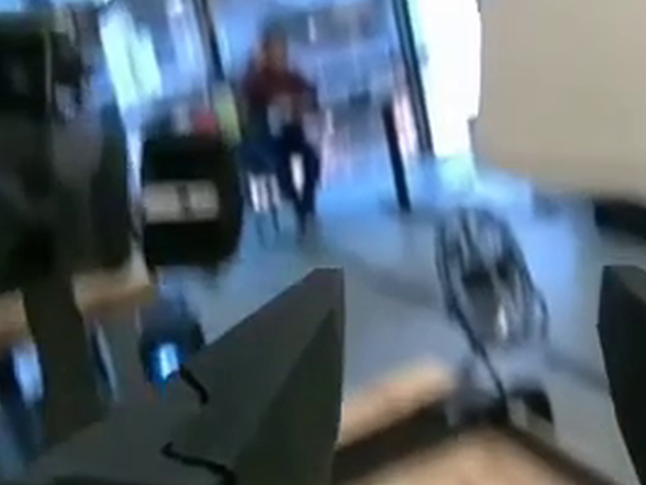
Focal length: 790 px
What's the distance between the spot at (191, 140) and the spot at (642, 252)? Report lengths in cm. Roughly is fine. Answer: 354 cm
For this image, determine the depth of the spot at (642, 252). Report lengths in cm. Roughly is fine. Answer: 354 cm
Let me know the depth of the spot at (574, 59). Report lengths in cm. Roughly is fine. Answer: 27 cm
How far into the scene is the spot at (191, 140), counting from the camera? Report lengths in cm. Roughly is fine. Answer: 36 cm
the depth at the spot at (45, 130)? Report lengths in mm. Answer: 332 mm
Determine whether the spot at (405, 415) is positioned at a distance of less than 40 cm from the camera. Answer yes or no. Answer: no
